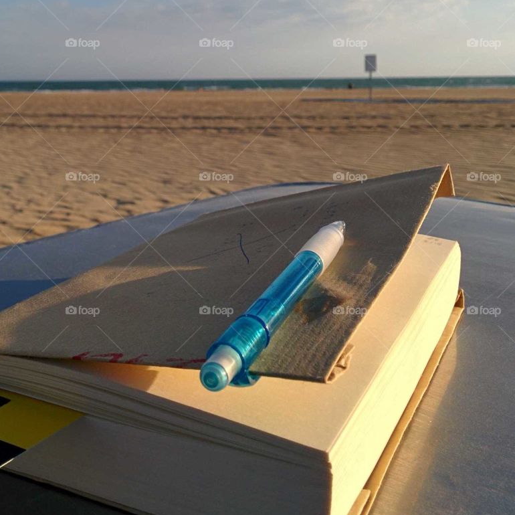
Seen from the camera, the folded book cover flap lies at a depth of 13 in.
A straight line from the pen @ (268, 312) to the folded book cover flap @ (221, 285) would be 2 in long.
